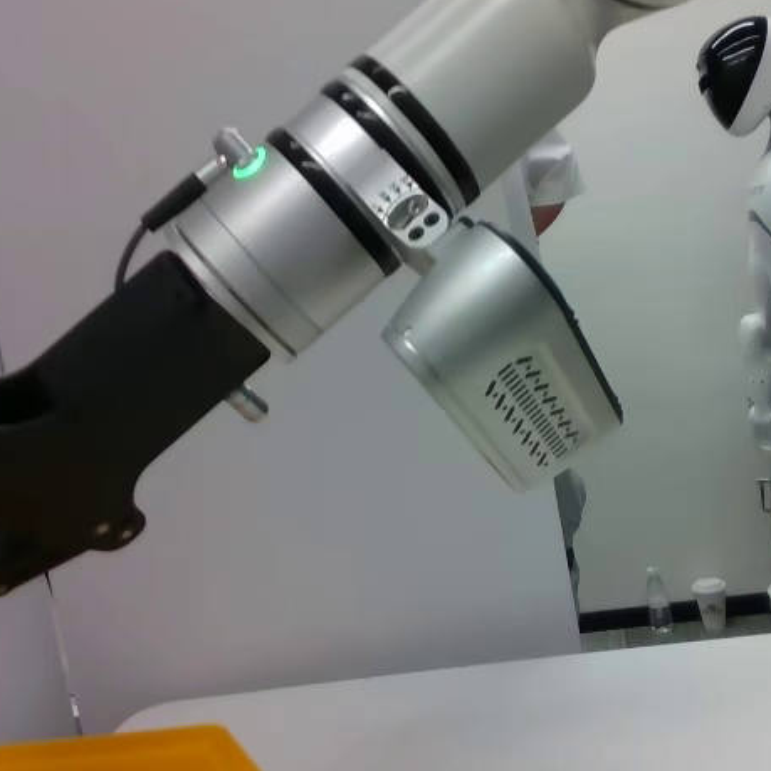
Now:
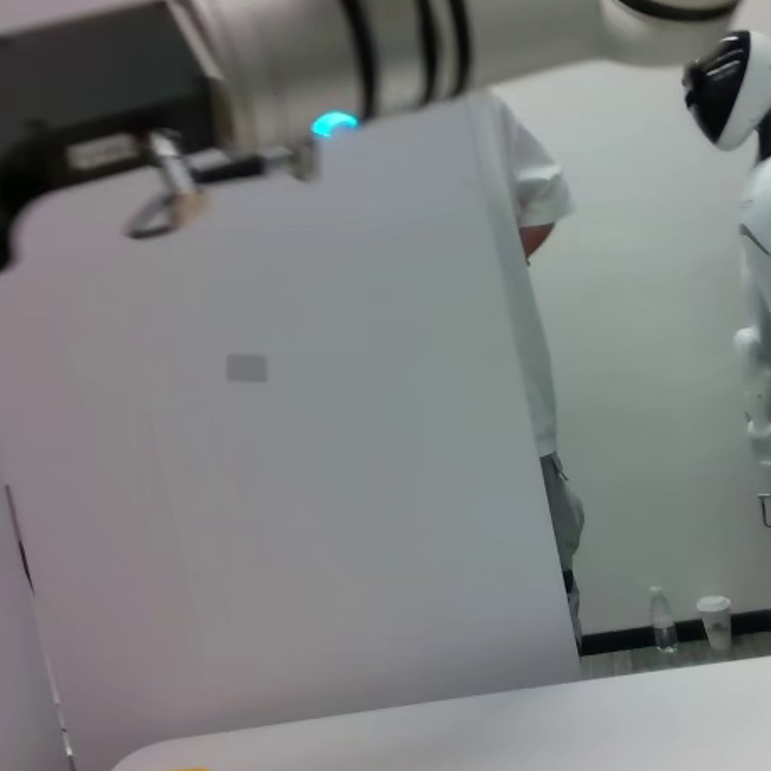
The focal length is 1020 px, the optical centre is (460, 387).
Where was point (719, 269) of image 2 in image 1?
[727, 254]
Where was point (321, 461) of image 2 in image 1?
[331, 432]
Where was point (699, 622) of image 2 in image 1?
[694, 603]
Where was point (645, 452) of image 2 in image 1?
[647, 435]
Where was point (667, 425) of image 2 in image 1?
[670, 408]
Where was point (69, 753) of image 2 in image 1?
[76, 714]
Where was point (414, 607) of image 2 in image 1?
[418, 577]
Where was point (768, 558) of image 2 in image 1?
[765, 542]
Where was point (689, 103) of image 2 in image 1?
[703, 87]
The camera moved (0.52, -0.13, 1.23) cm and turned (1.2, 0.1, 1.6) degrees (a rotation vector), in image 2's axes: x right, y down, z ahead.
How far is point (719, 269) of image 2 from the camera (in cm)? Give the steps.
In image 1: (727, 254)
Lens distortion: small
Without the rotation = (727, 254) rotated by (-1.2, -0.1, -1.6) degrees = (721, 268)
Parallax in x = 721 - 719 = 2 px, too small to triangulate
Depth by eye ≈ 254.0 cm
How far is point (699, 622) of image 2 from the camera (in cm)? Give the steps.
In image 1: (694, 603)
Lens distortion: small
Without the rotation = (694, 603) rotated by (-1.2, -0.1, -1.6) degrees = (699, 619)
Parallax in y = 619 - 622 = -3 px, too small to triangulate
Depth by eye ≈ 268.3 cm
